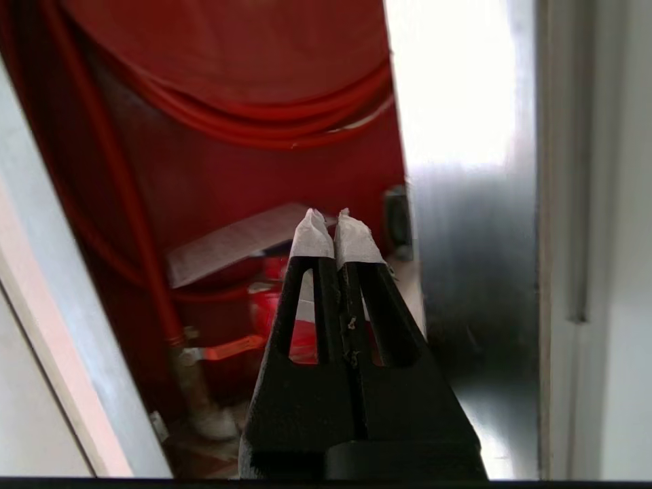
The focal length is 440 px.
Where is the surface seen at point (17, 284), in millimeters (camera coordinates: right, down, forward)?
(-422, 55, 562)

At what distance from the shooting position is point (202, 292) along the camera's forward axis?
581mm

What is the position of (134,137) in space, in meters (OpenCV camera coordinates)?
(-0.240, -0.134, 0.527)

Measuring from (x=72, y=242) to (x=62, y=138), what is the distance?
157 millimetres

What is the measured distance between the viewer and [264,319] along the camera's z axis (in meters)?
0.548

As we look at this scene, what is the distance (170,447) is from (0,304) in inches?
12.38

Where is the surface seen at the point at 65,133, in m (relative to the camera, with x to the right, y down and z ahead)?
(-0.289, -0.123, 0.461)

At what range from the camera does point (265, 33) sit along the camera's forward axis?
441 mm

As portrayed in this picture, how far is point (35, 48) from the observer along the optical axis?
0.423 metres

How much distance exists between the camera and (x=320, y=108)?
19.70 inches

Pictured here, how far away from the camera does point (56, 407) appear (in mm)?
620

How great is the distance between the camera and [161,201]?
0.562 meters

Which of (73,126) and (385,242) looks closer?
(73,126)

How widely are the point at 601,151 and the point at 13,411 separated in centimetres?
88.7

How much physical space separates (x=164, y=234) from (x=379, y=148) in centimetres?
33.2

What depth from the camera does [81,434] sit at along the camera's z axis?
61.6 centimetres

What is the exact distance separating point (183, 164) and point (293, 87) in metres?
0.190

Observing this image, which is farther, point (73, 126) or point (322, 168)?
point (322, 168)

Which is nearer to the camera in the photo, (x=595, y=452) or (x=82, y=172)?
(x=82, y=172)

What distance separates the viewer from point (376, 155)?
0.655 m

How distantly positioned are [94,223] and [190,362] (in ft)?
0.687
